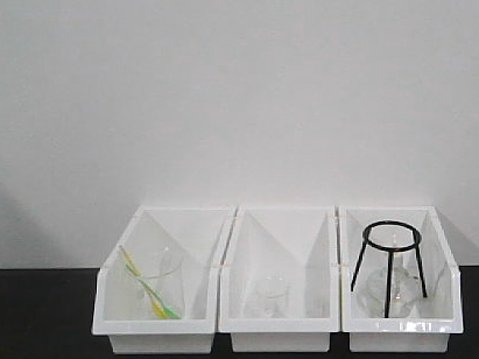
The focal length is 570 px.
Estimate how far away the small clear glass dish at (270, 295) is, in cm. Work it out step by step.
Edge pixels: (253, 295), (286, 295)
True size ≈ 4.9 cm
Apparent size = 286 − 253 = 33 px
Distance from the camera = focal length × true size ÷ apparent size = 570 × 4.9 ÷ 33 = 84.6 cm
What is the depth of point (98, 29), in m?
0.81
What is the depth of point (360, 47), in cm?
81.5
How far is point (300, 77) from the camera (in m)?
0.83
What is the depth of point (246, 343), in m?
0.76
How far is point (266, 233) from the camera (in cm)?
92.3
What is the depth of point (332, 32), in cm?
80.7
